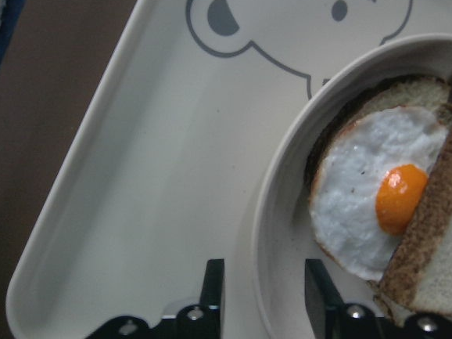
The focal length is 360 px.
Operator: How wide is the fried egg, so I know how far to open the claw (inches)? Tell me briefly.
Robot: Around 1.9 inches, I'd say.
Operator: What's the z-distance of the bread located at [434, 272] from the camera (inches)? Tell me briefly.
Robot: Approximately 6.2 inches.
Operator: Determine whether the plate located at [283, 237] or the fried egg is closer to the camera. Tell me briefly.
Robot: The fried egg is closest.
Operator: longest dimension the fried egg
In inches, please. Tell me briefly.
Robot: Approximately 3.2 inches.
